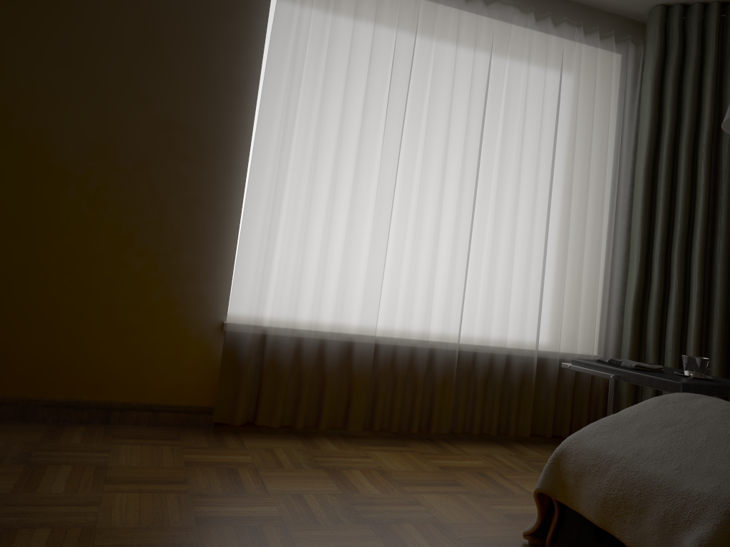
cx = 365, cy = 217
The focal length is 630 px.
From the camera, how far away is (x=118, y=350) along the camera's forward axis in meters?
2.74

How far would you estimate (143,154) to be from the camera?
2812mm

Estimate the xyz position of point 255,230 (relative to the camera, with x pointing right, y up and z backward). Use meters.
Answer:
(-0.50, -0.06, -2.88)

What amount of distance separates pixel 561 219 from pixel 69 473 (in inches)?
102

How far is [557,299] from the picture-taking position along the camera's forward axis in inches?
133

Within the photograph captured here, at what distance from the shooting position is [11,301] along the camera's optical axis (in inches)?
103

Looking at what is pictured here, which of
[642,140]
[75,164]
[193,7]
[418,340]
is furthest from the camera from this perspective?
[642,140]

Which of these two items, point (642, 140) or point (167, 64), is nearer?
point (167, 64)

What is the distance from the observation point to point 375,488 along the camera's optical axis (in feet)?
7.52

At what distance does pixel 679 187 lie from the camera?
3399mm

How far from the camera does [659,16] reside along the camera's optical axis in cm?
353

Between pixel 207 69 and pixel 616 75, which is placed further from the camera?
pixel 616 75

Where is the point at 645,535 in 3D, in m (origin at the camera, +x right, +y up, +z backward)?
(0.67, -0.76, -1.49)

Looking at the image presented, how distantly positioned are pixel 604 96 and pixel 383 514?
260 centimetres

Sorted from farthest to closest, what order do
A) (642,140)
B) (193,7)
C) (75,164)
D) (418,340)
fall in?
(642,140)
(418,340)
(193,7)
(75,164)

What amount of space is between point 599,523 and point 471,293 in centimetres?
165

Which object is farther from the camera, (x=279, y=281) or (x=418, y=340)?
(x=418, y=340)

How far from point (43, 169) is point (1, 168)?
0.16 meters

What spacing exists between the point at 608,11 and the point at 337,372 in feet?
8.52

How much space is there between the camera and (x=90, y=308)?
2.71m

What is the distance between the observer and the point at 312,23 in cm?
302

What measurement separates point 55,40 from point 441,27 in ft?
5.96

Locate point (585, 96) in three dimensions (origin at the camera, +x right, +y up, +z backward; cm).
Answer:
(124, 68, -354)
